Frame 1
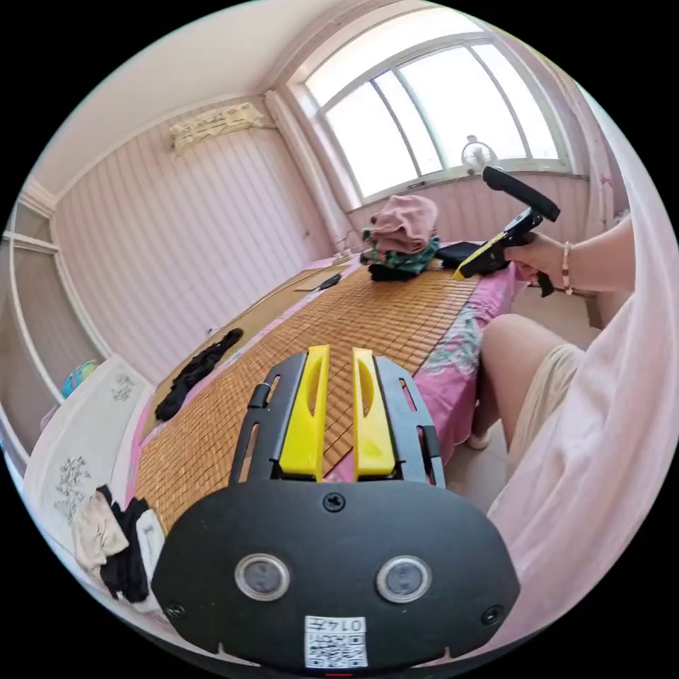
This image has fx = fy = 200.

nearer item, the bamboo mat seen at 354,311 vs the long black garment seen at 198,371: The bamboo mat.
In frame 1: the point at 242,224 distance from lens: 186.8cm.
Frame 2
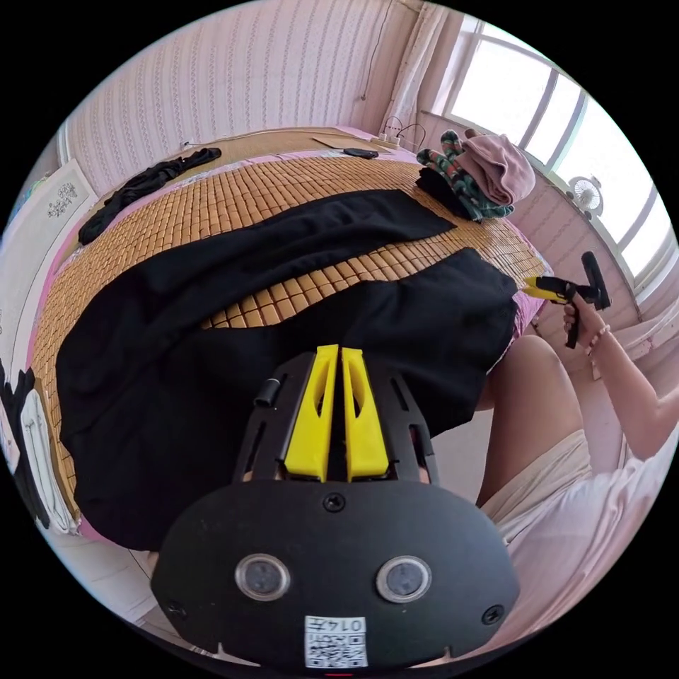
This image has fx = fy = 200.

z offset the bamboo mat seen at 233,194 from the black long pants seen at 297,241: 11.7cm.
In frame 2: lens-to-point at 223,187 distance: 47.8cm.
